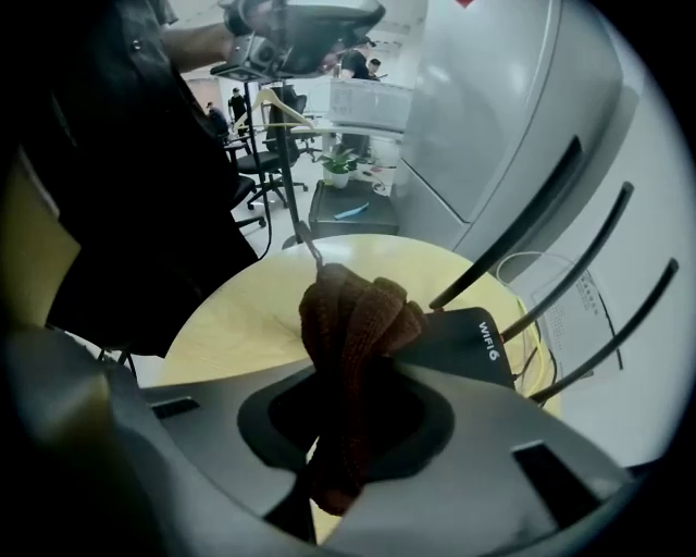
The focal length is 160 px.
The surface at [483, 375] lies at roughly 11 cm from the camera.
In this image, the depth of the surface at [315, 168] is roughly 205 cm.
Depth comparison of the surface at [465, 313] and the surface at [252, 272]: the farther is the surface at [252, 272].
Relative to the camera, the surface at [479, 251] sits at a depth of 51 cm.
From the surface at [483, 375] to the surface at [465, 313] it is 6 cm.
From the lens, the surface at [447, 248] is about 48 cm away.
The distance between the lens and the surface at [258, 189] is 162 cm.
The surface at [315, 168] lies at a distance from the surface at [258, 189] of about 90 cm.
